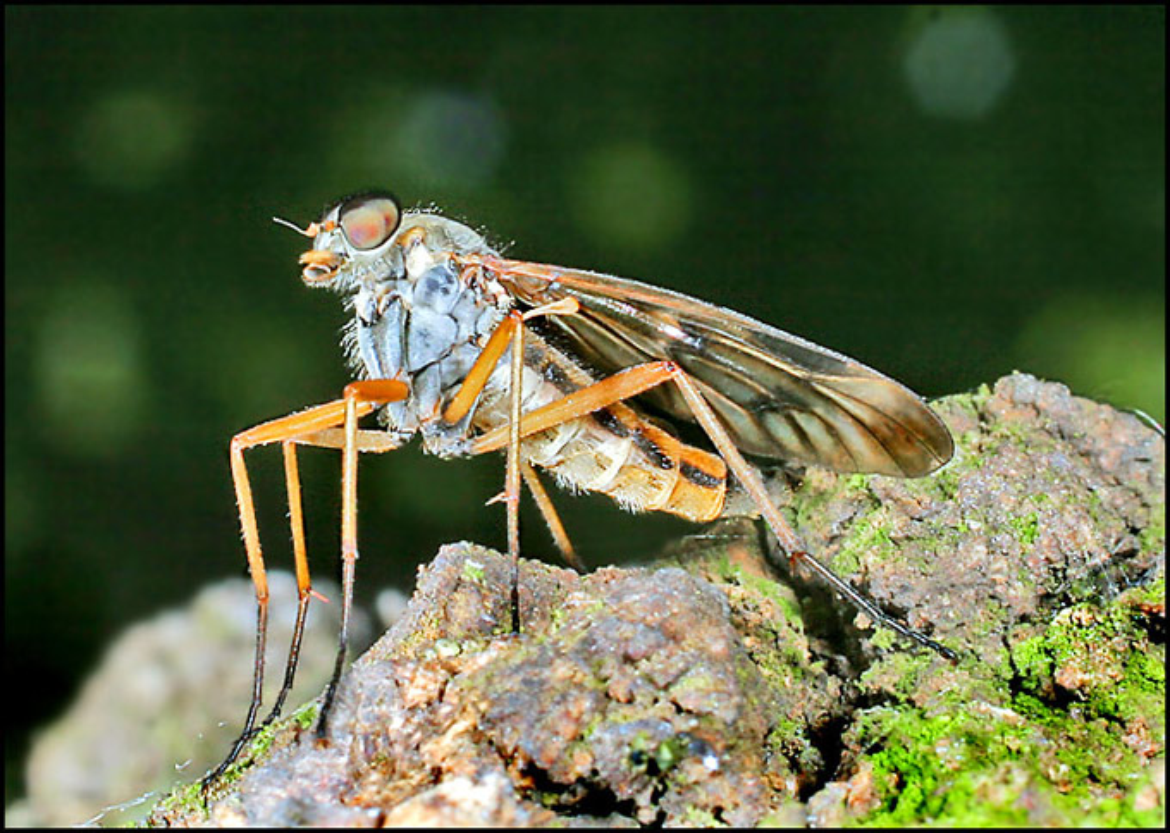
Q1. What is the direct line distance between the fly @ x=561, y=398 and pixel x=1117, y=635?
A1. approx 1.4 cm

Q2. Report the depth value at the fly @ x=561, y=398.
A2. About 3.9 cm from the camera.

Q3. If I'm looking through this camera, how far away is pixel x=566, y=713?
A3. 2.8 cm, roughly.

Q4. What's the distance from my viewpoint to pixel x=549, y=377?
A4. Roughly 4.1 cm from the viewpoint.

